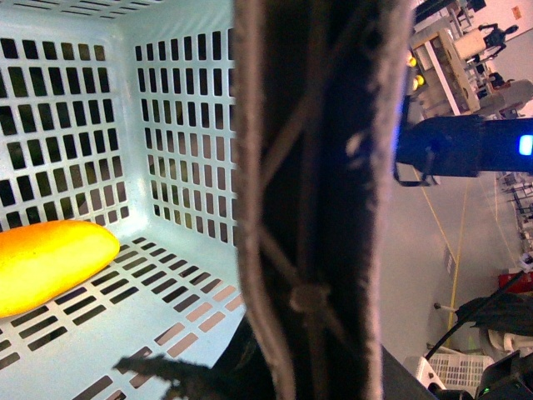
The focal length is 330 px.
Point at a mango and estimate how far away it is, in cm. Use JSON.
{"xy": [50, 262], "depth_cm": 24.6}
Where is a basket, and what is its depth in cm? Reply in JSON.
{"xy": [176, 125], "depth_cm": 29.8}
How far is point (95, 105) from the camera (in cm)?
29.7
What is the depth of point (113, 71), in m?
0.301
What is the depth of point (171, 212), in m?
0.341
